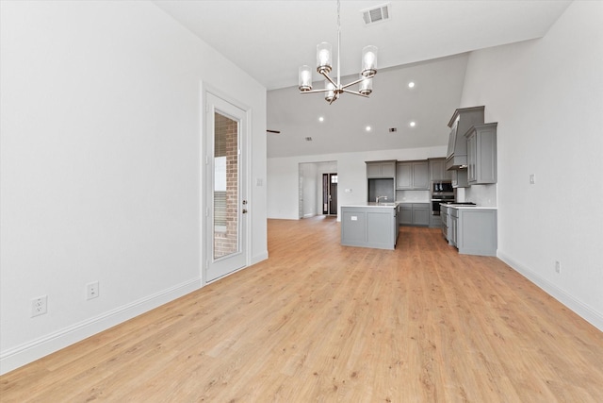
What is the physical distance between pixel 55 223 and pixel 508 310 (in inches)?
150

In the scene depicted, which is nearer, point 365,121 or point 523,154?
point 523,154

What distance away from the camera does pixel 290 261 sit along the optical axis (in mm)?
4332

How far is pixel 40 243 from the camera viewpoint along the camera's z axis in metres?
1.77

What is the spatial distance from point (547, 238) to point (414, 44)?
2702 millimetres

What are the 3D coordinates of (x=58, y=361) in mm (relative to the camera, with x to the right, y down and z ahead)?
(-1572, 1038, 1727)

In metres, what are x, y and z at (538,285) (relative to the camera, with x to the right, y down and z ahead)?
(2.83, 1.00, 3.18)

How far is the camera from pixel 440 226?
8.70 meters

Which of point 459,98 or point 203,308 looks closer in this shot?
point 203,308

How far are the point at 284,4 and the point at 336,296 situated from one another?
9.68 ft

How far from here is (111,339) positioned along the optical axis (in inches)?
79.0

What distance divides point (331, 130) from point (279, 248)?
5.40 m

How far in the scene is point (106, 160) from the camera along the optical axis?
2.14 meters

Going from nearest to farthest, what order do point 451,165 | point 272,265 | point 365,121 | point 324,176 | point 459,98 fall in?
point 272,265
point 451,165
point 459,98
point 365,121
point 324,176

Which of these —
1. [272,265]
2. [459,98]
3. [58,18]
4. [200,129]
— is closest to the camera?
[58,18]

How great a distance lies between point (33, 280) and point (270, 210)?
10.1 m

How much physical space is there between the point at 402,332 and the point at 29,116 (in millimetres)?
3017

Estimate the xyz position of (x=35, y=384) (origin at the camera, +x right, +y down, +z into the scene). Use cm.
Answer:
(-151, 104, 151)

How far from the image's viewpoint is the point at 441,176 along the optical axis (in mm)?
8711

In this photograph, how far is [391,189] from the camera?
1005cm

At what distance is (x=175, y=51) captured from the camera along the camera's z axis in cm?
276

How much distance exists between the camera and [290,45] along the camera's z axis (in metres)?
3.19

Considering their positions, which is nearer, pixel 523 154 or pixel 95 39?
pixel 95 39
